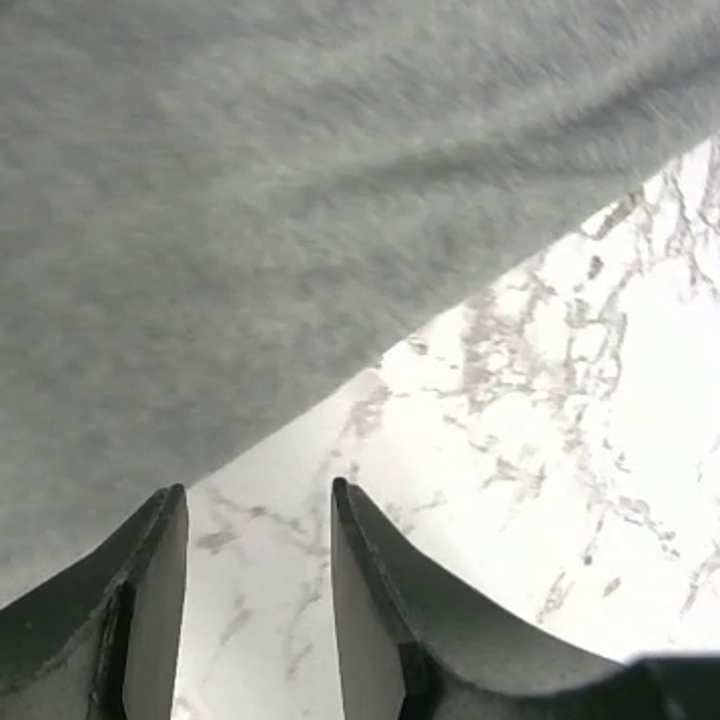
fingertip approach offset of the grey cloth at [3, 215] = 2.7 inches
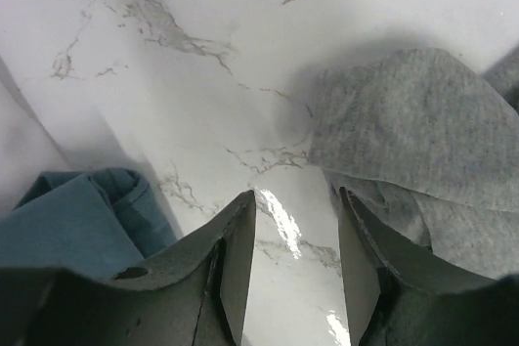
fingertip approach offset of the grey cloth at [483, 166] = 0.6 inches
